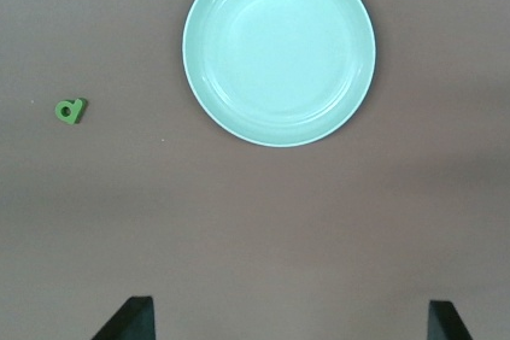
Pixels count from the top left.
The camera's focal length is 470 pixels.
[request] Say whether the blue plate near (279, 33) is less than 23 centimetres from the pincer tips. True or false?
[reply] False.
